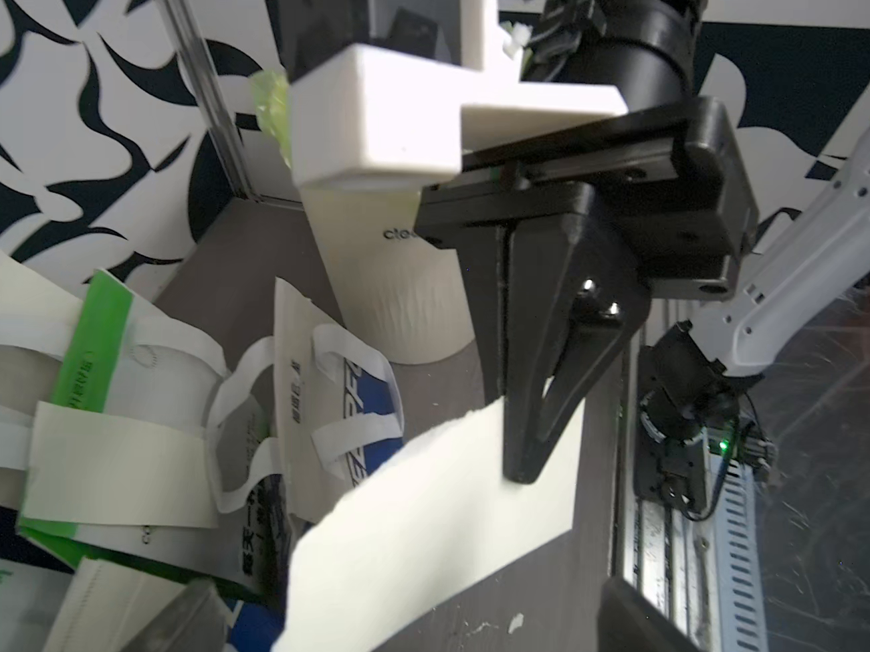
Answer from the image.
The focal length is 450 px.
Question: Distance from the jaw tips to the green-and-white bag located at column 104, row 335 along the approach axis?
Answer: 24.3 centimetres.

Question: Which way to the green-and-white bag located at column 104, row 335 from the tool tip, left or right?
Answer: Left.

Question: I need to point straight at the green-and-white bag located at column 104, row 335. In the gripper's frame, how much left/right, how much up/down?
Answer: 22.1 centimetres left and 5.3 centimetres down.

